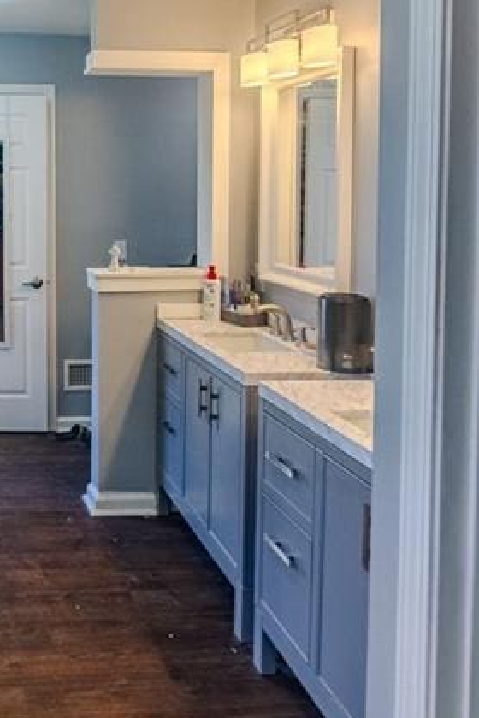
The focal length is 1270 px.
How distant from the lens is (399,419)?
1.83 metres

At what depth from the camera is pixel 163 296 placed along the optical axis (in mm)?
5565

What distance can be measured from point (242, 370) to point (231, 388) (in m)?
0.15

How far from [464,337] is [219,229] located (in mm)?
4060

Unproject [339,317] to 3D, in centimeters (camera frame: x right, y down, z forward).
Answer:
(31, -13, 403)

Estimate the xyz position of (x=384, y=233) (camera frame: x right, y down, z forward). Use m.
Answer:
(0.21, -0.18, 1.88)

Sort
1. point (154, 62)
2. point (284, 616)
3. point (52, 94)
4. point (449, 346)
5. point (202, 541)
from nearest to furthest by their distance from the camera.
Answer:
point (449, 346) < point (284, 616) < point (202, 541) < point (154, 62) < point (52, 94)

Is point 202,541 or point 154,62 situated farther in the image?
point 154,62

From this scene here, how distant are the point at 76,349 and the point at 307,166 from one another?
2.94 metres

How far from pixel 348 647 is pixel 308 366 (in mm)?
1503

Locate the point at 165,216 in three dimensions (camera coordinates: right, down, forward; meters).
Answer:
(-0.44, -0.84, 7.54)

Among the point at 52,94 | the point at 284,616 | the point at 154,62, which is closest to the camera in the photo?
the point at 284,616

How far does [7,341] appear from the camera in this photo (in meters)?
7.46

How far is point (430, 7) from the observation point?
166 cm

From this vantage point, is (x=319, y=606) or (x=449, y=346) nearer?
(x=449, y=346)

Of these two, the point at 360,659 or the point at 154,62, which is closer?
the point at 360,659

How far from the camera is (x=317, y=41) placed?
14.8 ft

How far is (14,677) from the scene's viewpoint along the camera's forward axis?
11.9ft

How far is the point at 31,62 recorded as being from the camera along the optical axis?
7.30 meters

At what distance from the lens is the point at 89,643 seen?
12.9 feet

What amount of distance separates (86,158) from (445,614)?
19.8 feet

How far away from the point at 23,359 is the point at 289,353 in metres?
3.16

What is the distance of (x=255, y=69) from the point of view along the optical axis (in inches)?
205
